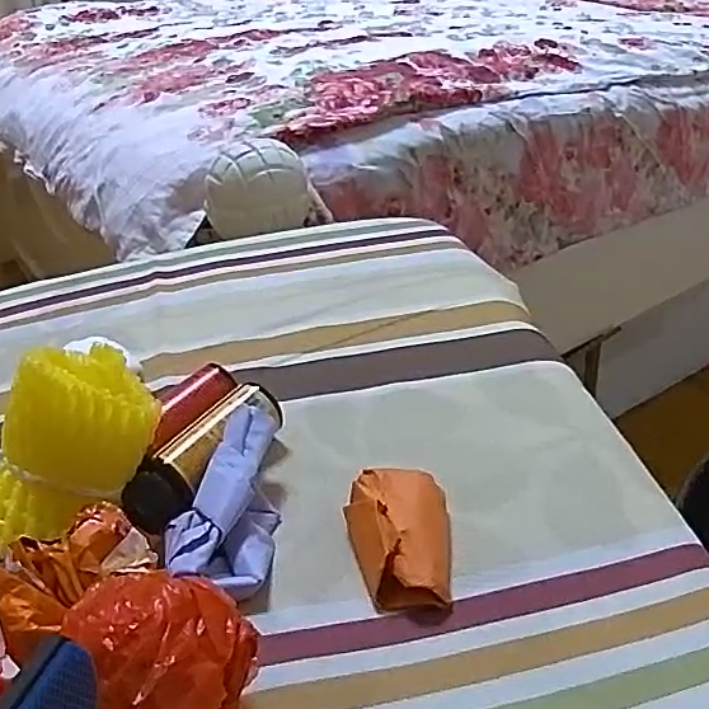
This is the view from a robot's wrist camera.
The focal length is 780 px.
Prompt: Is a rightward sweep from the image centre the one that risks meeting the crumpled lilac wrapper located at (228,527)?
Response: No.

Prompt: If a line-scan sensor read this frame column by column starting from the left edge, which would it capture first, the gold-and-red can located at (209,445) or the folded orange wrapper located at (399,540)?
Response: The gold-and-red can.

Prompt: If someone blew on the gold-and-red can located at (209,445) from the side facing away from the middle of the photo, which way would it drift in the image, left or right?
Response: Right.

